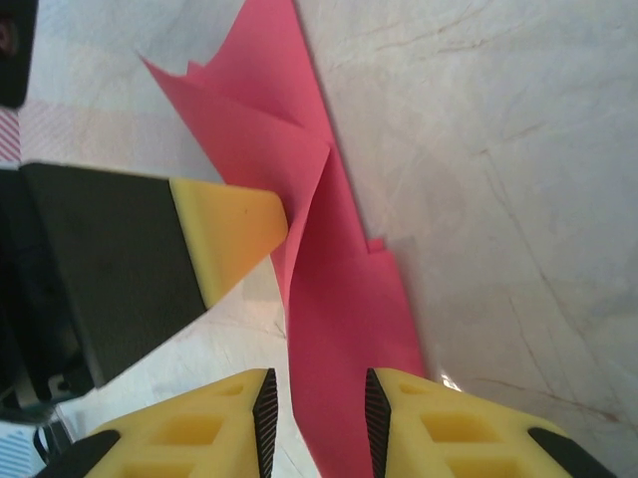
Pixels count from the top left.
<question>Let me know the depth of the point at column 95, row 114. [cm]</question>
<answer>approx. 28 cm</answer>
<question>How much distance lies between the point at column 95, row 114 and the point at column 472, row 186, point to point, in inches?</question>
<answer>approx. 11 in</answer>
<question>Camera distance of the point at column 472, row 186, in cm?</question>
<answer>approx. 9 cm</answer>
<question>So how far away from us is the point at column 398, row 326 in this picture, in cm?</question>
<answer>approx. 11 cm</answer>
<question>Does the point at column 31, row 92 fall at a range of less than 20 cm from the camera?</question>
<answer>no</answer>
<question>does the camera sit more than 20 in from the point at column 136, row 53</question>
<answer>no</answer>
